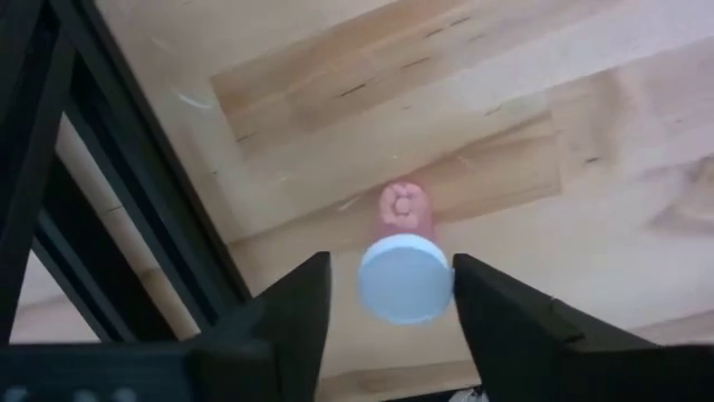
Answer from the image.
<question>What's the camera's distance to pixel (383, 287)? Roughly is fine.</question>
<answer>Depth: 10 centimeters.</answer>
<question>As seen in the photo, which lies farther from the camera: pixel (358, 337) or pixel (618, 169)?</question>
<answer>Probably pixel (358, 337).</answer>
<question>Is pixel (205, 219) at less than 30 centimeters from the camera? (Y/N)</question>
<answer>Y</answer>
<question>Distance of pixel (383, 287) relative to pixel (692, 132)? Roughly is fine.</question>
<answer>Around 16 centimeters, point to point.</answer>
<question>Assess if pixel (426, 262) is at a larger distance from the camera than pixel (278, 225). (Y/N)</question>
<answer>N</answer>
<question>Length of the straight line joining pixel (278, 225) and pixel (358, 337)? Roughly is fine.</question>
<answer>Just about 9 centimeters.</answer>
